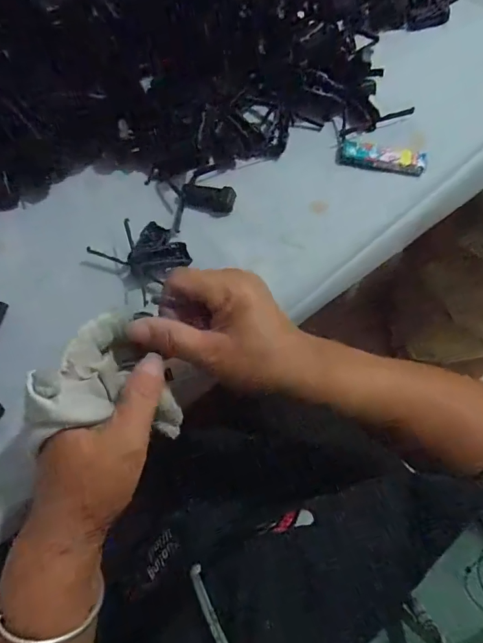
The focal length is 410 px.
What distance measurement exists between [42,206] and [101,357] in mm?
220

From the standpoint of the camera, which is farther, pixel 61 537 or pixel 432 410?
pixel 432 410

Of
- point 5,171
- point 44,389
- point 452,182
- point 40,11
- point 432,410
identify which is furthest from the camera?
point 452,182

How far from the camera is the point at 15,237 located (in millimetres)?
373

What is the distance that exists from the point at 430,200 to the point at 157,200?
27.2 centimetres

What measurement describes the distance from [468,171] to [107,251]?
37.5 cm

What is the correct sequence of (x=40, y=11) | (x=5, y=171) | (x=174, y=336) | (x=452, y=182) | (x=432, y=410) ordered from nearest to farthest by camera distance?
(x=174, y=336), (x=432, y=410), (x=40, y=11), (x=5, y=171), (x=452, y=182)

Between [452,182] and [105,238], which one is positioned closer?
[105,238]

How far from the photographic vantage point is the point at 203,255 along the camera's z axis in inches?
14.41

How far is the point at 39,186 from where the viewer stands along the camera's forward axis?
390 millimetres

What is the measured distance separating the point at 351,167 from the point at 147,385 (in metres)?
0.295

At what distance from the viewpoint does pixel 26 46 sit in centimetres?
34.8

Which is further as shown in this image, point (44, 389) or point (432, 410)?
point (432, 410)

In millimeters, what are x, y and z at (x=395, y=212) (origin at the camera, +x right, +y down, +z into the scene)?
(150, -106, 397)

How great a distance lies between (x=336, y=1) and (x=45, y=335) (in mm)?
436

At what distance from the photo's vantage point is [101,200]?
0.391 m

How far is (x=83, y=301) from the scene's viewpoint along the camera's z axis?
352 mm

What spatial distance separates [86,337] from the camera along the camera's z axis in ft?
0.794

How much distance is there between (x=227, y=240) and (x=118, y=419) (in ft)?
0.664

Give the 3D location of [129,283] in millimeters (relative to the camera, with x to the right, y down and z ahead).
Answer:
(-98, -34, 359)

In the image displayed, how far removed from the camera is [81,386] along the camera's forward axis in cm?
22.6

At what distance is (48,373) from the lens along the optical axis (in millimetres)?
218

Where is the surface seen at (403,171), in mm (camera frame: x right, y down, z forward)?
(155, -143, 390)
